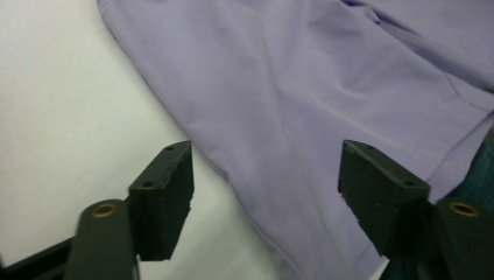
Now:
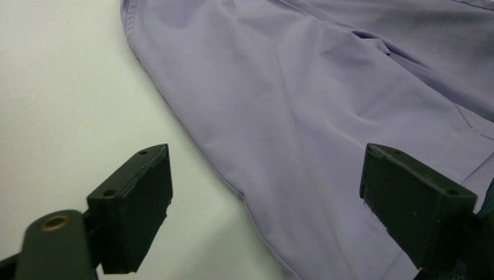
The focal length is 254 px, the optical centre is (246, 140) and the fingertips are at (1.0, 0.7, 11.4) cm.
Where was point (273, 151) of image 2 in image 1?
[257, 129]
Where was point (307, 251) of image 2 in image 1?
[291, 227]
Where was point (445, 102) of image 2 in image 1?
[435, 71]
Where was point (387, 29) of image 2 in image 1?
out of view
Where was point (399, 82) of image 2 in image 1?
[388, 52]
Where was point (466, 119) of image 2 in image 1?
[455, 88]
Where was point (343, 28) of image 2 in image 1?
out of view
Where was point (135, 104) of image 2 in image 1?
[115, 86]
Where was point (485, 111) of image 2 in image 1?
[475, 79]
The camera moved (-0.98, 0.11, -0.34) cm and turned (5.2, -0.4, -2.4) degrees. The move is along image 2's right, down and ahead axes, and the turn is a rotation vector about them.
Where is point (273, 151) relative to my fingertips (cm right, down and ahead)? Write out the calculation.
Same point in image 1: (257, 129)
Lens distortion: small
Without the rotation = (257, 129) rotated by (-5.2, 0.4, 2.4) degrees = (259, 153)
Shift in x = 259 − 273 = -14 px
Pixels from centre = 259 − 246 = 13 px
Depth = (focal length × move right − pixels from centre × move ahead) / shift = (254 × (-0.98) − 13 × (-0.34)) / (-14) = (-248.92 − (-4.42)) / (-14) = -244.5 / (-14) = 17.5 cm
Right of the camera = (x − centre x) × depth / focal length = (273 − 246) × 17.5 / 254 = 1.9 cm
Down from the camera = (y − centre y) × depth / focal length = (151 − 140) × 17.5 / 254 = 0.8 cm
From the fingertips = (right, down, depth) − fingertips = (1.9, 0.8, 17.5) − (1.0, 0.7, 11.4) = (0.9, 0.1, 6.1) cm
If I closed now, would that point be between the fingertips? no
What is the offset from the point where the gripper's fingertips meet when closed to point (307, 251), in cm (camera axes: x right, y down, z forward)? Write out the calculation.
Same point in image 1: (291, 227)
Lens distortion: small
Without the rotation = (291, 227) rotated by (-5.2, 0.4, 2.4) degrees = (290, 256)
Shift in x = 290 − 307 = -17 px
Pixels from centre = 290 − 246 = 44 px
Depth = (focal length × move right − pixels from centre × move ahead) / shift = (254 × (-0.98) − 44 × (-0.34)) / (-17) = (-248.92 − (-14.96)) / (-17) = -233.96 / (-17) = 13.8 cm
Right of the camera = (x − centre x) × depth / focal length = (307 − 246) × 13.8 / 254 = 3.3 cm
Down from the camera = (y − centre y) × depth / focal length = (251 − 140) × 13.8 / 254 = 6.0 cm
From the fingertips = (right, down, depth) − fingertips = (3.3, 6.0, 13.8) − (1.0, 0.7, 11.4) = (2.3, 5.3, 2.4) cm
If I closed now, would that point be between the fingertips? no
